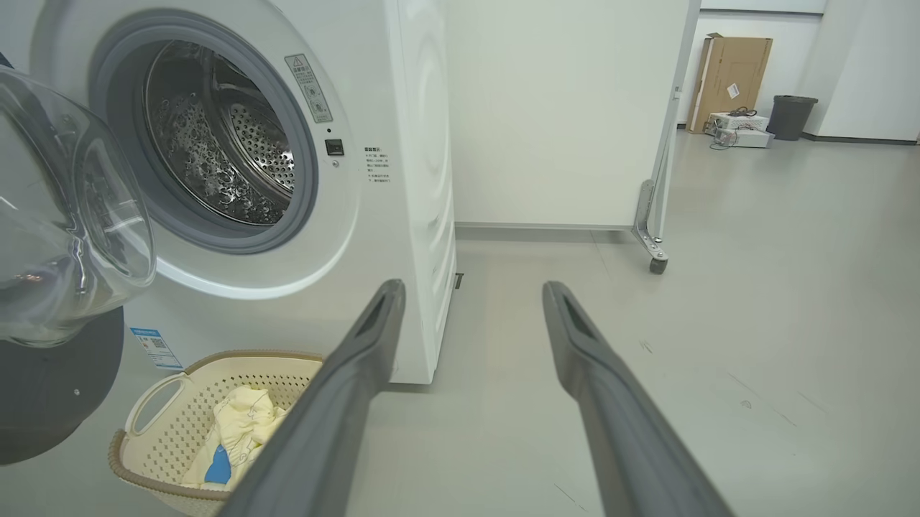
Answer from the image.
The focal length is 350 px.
The dark bin is approximately 0.23 m in width.
Between the dark bin and the basket, the one that lies farther from the camera is the dark bin.
The basket at (152,453) and the cardboard box at (733,59) sit about 3.55 m from each other.
